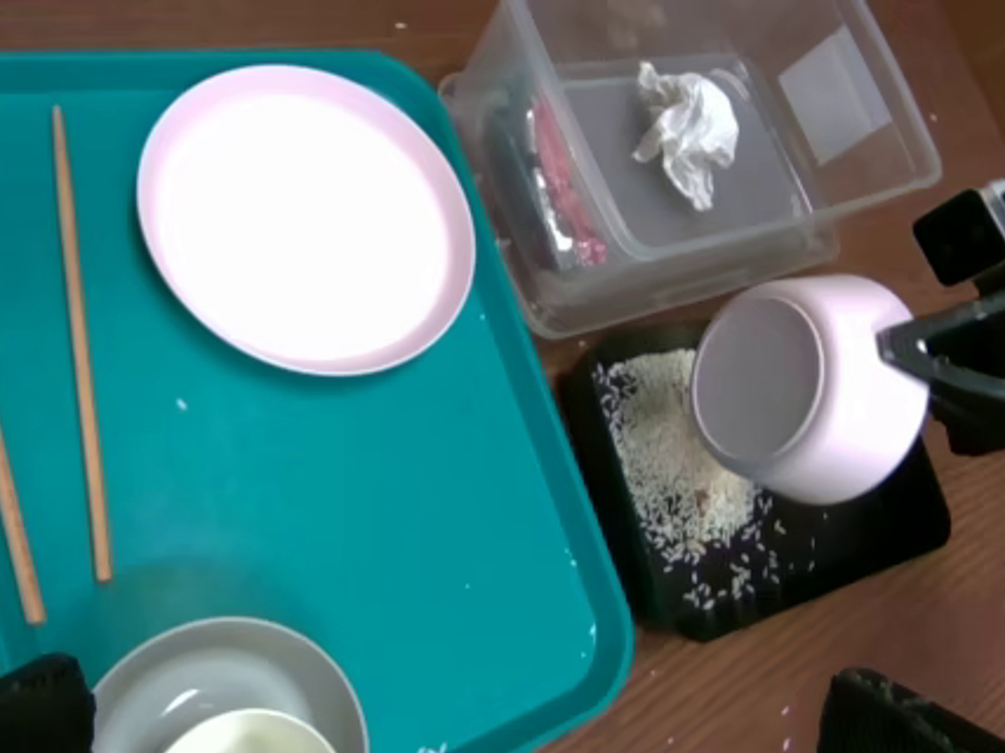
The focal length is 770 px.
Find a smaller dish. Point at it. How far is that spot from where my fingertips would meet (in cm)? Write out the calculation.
Where the fingertips would meet: at (451, 696), depth: about 9.5 cm
Smaller dish: at (302, 201), depth: about 43.0 cm
Ahead = object depth - fingertip depth = 43.0 - 9.5 = 33.5 cm
Right of the fingertips: about -8.7 cm
Down from the fingertips: about -16.0 cm
Distance = sqrt(ahead^2 + right^2 + down^2) = sqrt(33.5^2 + (-8.7)^2 + (-16.0)^2) = 38.1 cm
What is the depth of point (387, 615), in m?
0.39
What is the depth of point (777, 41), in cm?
60.5
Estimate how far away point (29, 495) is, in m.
0.34
